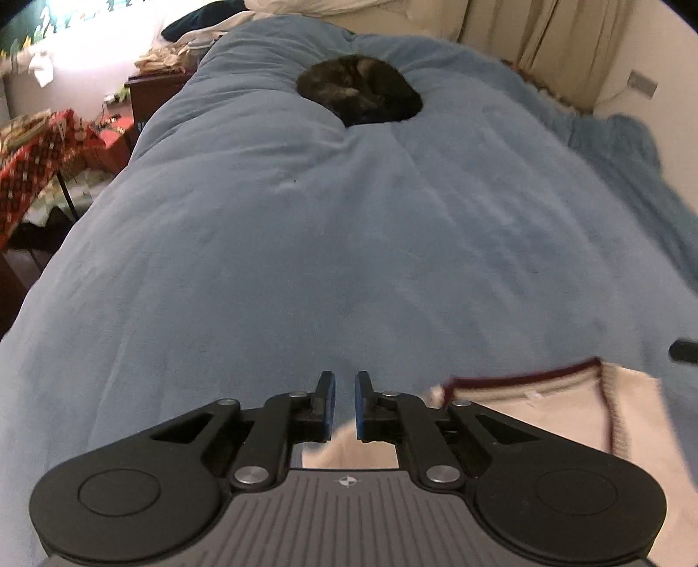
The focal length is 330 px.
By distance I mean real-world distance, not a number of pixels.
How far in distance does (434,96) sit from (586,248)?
53.6 cm

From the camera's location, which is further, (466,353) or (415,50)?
(415,50)

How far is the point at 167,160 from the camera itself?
329mm

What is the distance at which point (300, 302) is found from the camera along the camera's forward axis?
24.2 cm

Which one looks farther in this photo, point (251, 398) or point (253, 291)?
point (253, 291)

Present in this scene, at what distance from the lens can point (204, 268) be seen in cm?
23.9

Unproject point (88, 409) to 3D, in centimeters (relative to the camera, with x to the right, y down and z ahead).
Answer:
(-16.1, 6.6, 15.1)

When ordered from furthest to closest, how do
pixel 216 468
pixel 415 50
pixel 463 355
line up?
pixel 415 50
pixel 463 355
pixel 216 468

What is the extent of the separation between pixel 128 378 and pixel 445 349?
218 mm

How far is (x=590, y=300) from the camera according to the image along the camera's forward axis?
267 mm

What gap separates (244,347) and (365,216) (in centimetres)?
18.5

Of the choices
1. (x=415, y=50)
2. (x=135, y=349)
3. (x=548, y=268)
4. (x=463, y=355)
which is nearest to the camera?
(x=135, y=349)

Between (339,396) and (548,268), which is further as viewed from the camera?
(548,268)

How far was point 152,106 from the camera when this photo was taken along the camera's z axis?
3.417 feet

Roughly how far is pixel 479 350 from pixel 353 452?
0.12 metres

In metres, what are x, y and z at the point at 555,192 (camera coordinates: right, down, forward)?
(0.292, -0.157, 0.375)

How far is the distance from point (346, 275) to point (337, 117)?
1.307 ft

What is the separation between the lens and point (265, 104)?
1.572 ft

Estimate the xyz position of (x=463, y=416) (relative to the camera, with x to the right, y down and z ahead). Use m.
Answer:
(0.033, 0.031, 0.084)

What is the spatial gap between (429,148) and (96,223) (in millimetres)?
456

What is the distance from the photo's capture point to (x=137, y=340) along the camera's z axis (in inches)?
7.42

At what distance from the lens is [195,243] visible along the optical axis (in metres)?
0.25

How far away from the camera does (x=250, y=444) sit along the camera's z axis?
0.07m
